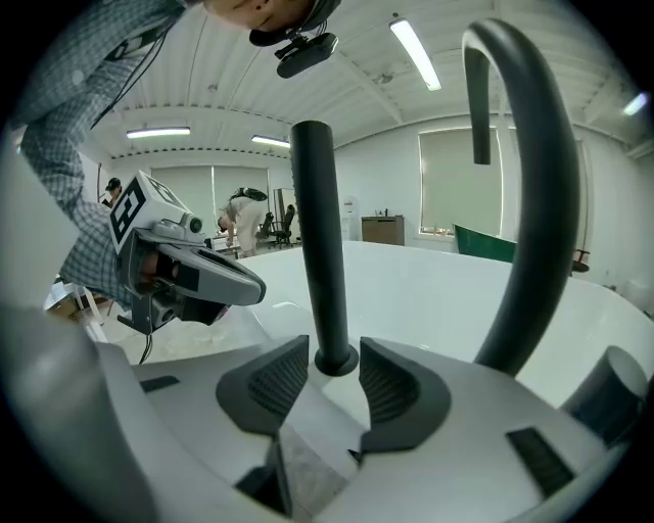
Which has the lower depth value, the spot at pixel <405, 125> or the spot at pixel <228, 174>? spot at pixel <405, 125>
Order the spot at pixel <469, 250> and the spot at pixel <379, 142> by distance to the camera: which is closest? spot at pixel <469, 250>
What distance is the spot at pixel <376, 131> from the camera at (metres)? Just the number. 2.84
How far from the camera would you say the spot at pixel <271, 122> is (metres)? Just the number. 2.55
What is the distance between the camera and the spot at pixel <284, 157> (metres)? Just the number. 4.70
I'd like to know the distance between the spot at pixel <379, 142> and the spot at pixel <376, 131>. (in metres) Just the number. 0.31
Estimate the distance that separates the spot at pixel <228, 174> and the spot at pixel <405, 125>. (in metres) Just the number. 5.04
